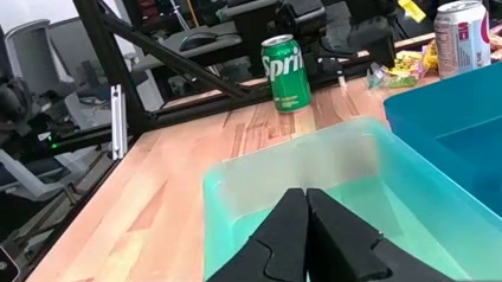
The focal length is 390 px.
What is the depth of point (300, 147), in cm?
40.6
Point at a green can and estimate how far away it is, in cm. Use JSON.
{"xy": [282, 53], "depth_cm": 61.0}
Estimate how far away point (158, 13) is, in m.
3.648
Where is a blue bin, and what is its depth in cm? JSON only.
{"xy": [474, 120], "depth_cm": 45.4}
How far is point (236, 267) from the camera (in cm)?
6.3
